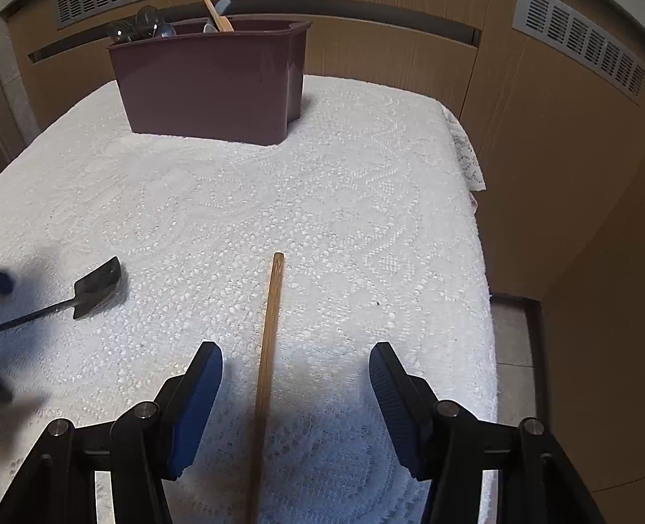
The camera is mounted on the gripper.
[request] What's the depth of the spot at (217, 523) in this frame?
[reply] 9.1 cm.
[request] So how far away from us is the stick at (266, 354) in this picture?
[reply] 14.4 cm.
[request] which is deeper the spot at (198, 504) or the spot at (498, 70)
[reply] The spot at (498, 70).
